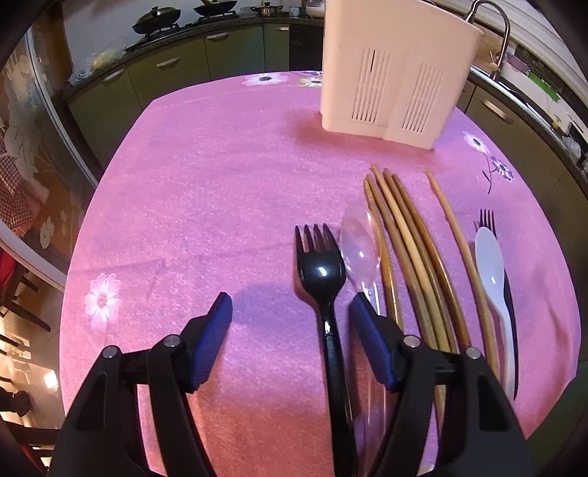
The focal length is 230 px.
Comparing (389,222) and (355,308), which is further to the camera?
(389,222)

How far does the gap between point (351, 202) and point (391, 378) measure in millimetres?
127

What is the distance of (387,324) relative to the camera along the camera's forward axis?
0.086 m

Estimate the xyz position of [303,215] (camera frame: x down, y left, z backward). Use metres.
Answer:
(-0.018, -0.008, -0.156)

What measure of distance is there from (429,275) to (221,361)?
0.456ft

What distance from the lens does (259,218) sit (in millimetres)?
155

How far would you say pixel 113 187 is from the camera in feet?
0.578

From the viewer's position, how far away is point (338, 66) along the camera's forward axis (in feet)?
0.482

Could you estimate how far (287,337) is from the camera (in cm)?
11.5

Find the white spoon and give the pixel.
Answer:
[490, 264]

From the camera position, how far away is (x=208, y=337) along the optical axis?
80 mm

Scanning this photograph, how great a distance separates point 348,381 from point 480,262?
127mm

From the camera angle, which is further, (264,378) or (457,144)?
(457,144)

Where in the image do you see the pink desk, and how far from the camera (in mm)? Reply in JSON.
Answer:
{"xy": [220, 191], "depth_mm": 168}

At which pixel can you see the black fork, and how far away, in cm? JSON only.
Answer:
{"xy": [318, 272], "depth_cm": 12.1}

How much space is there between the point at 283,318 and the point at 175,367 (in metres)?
0.069

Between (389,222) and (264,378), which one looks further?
(389,222)

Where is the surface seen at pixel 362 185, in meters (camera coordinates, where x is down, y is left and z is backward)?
(-0.045, -0.057, -0.172)

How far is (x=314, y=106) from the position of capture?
24.4 centimetres

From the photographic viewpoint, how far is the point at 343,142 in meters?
0.202
